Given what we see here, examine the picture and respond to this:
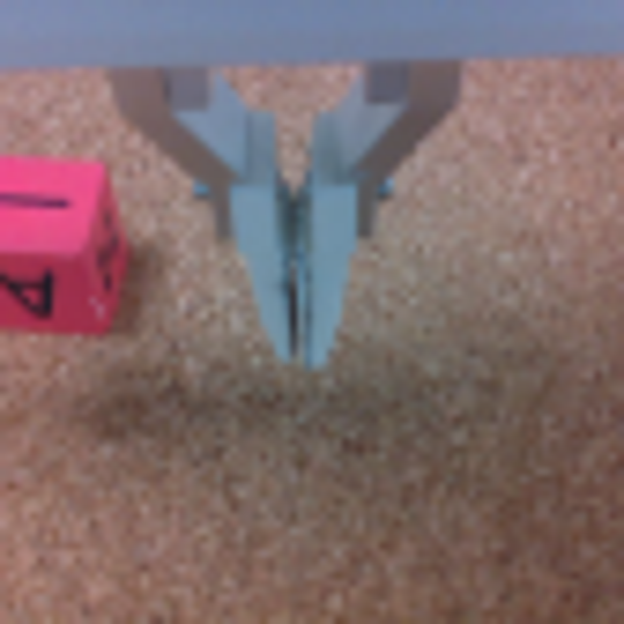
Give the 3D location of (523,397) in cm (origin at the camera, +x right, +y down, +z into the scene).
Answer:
(5.6, 2.3, 21.6)

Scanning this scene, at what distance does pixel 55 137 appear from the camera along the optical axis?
0.899 feet

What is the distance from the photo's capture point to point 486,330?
0.23m

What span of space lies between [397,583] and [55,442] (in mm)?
93

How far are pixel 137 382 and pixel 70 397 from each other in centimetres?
1.8

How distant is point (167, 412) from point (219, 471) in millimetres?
23

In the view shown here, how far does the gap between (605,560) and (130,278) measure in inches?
5.97

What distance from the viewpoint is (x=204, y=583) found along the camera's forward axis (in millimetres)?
182

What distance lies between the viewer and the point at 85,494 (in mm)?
194

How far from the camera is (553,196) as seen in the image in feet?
0.87

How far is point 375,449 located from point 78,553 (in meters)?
0.08

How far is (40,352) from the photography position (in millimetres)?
219

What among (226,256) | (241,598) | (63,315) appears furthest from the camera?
(226,256)

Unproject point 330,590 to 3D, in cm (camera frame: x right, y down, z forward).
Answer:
(0.3, 6.5, 18.2)

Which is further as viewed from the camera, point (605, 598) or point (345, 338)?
point (345, 338)

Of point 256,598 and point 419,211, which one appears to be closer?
point 256,598

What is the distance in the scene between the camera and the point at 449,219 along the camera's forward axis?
10.09 inches

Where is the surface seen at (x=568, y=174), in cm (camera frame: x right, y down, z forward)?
(8.6, -4.8, 27.1)

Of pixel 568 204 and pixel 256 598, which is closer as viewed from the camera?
pixel 256 598

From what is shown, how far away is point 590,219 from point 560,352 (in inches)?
2.25

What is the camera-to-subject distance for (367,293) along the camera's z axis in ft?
0.78

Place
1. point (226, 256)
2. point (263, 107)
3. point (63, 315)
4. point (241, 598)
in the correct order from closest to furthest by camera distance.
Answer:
1. point (241, 598)
2. point (63, 315)
3. point (226, 256)
4. point (263, 107)

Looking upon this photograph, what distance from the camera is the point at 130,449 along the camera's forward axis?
20.2cm
